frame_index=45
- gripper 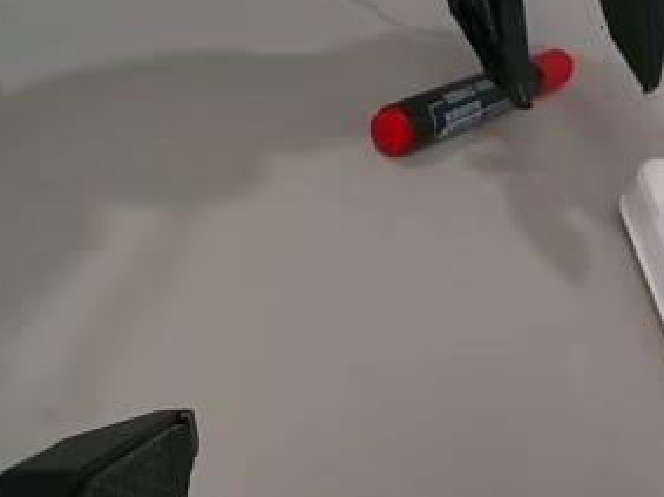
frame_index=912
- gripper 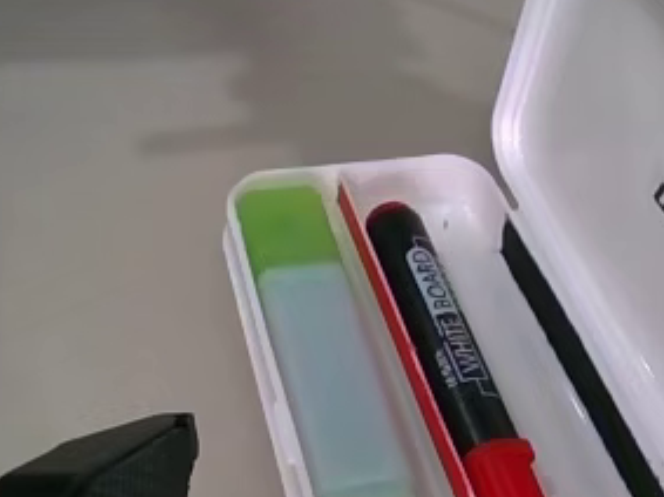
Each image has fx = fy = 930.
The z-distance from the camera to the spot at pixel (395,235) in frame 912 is 11.5 inches.
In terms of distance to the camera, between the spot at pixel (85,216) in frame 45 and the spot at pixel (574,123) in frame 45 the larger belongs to the spot at pixel (574,123) in frame 45.
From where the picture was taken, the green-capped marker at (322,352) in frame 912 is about 10.7 inches away.
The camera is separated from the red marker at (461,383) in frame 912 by 9.8 inches.
